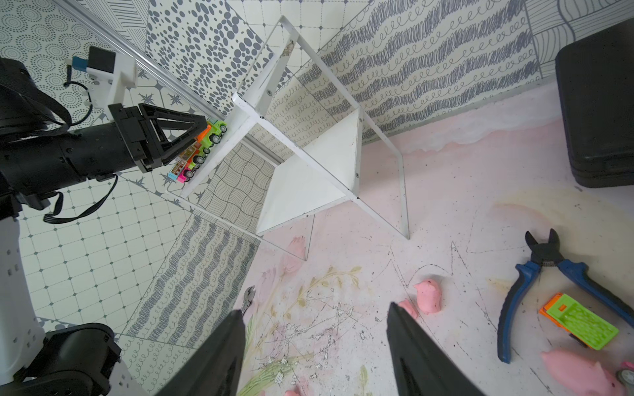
> Please report the distance between the fingertips and the blue-handled pliers seen at (546, 256). In m, please. Round it. Answer in a sentence.
Measured from the fingertips, the blue-handled pliers seen at (546, 256) is 0.31m away.
